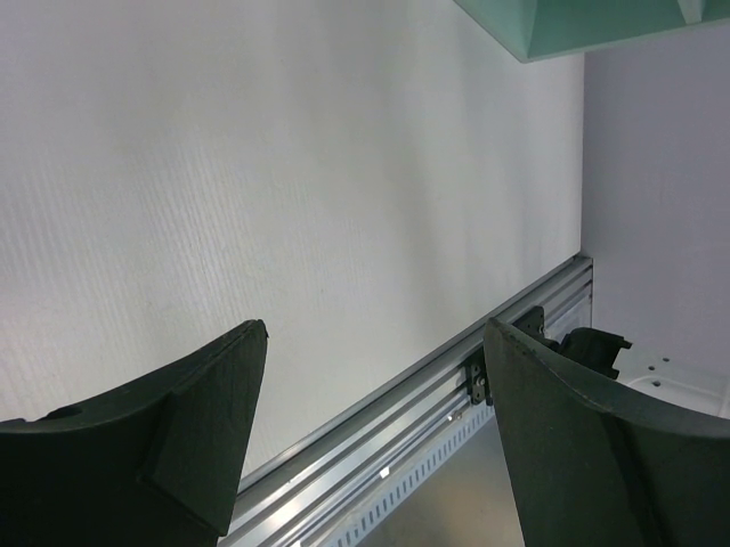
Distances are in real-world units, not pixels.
Pixel x=480, y=282 and pixel x=436, y=72 sit about 0.258 m from each other.
Along the viewing axis, pixel x=480, y=282 lies beyond pixel x=324, y=517 by 0.137 m.
The camera sees pixel x=436, y=72 at a depth of 0.450 m.
The real-world distance between pixel x=461, y=246 and pixel x=26, y=410 is approximately 0.425 m.
Pixel x=26, y=410 sits 0.251 m from the camera.
